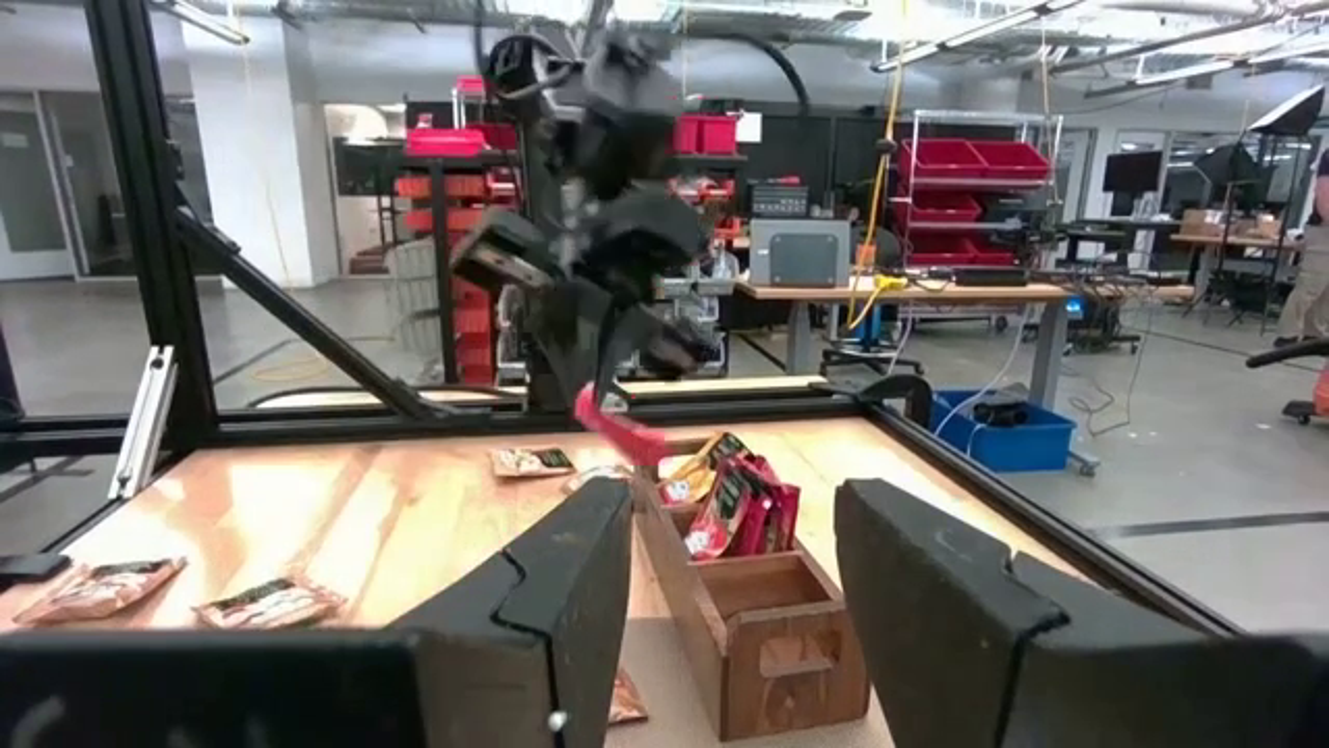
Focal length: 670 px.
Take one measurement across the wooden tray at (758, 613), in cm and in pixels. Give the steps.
True size ≈ 9.1 cm
Opposite edges: (676, 623), (822, 569)
Size in the image = √((822 − 676)² + (623 − 569)²) = 156 px
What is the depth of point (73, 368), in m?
3.306
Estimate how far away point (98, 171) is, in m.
4.293
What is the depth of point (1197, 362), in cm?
459.3
